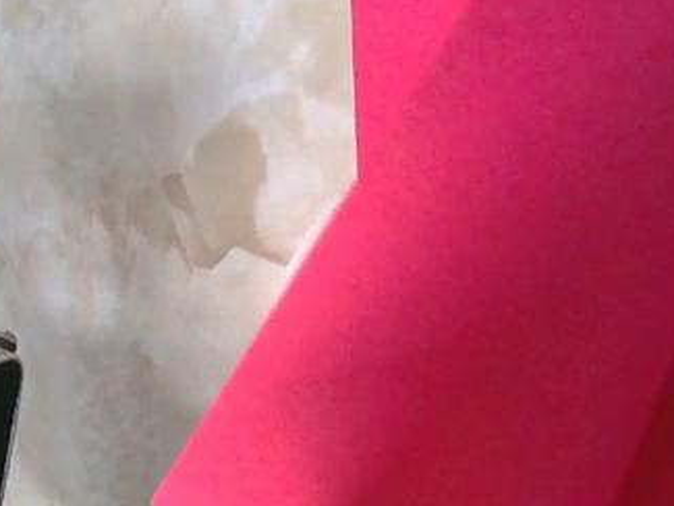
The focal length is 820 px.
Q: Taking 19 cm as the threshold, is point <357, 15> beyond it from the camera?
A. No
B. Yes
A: A.
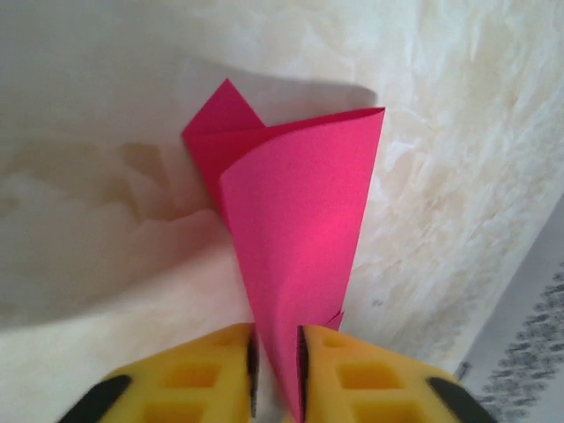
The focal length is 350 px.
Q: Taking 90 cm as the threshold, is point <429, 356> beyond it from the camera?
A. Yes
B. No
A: B.
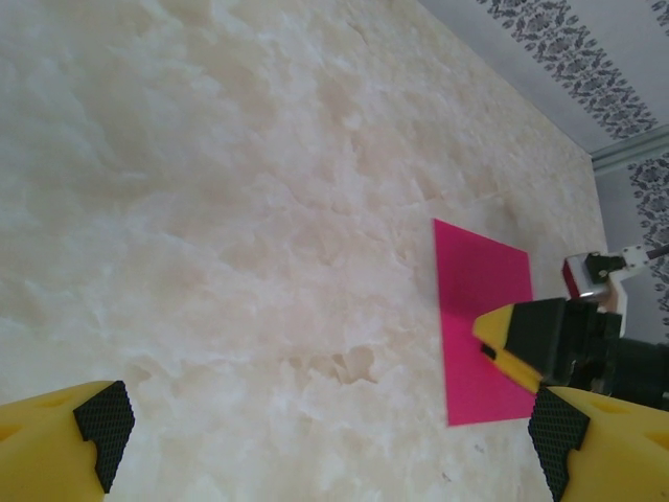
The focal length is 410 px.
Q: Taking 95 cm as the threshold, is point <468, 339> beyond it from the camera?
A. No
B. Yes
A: A.
